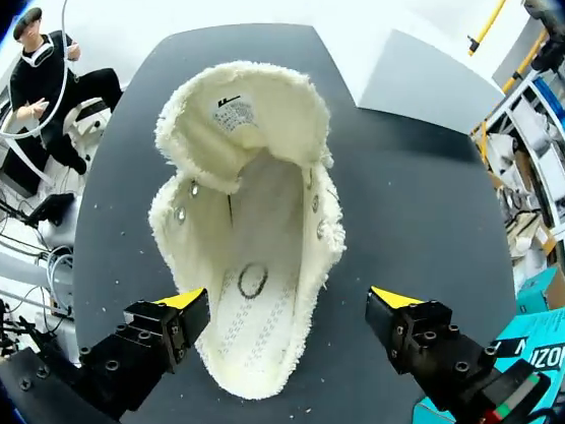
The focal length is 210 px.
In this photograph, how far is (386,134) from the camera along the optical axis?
10.31 inches

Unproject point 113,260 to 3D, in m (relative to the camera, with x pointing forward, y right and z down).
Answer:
(0.170, -0.178, 0.049)

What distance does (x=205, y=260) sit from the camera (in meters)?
0.139

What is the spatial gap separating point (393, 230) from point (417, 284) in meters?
0.066

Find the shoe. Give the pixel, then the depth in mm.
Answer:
[247, 209], 196 mm

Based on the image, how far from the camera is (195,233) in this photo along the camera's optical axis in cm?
12.4

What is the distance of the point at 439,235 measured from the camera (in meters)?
0.212

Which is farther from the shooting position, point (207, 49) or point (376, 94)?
point (207, 49)

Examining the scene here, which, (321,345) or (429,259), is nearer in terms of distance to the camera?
(321,345)

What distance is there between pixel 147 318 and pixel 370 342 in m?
0.188

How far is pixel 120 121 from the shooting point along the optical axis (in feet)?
0.785

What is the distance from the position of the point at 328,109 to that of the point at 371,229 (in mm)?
172

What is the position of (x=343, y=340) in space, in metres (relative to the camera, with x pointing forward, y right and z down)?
(0.165, 0.055, 0.116)

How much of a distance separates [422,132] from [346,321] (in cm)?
30.3

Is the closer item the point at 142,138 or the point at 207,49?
the point at 142,138

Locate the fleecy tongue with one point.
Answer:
[239, 109]

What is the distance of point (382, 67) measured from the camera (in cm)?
20.6

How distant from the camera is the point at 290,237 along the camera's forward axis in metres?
0.188

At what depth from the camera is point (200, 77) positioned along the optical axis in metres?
0.088
